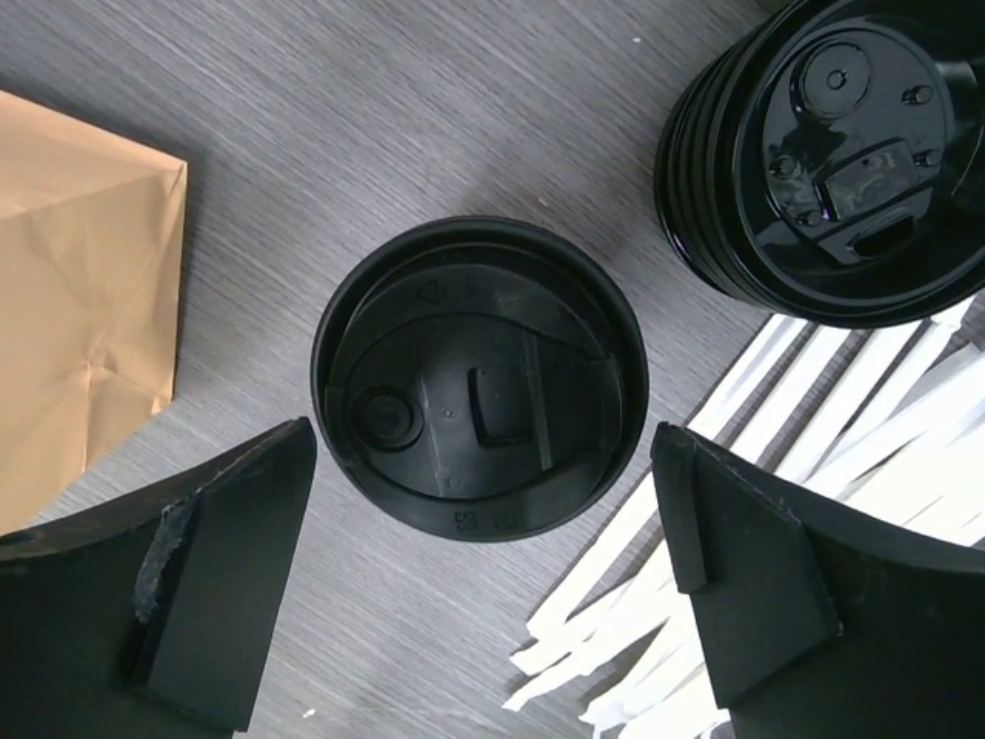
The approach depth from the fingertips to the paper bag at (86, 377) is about 42 millimeters.
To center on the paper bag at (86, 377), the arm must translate left.
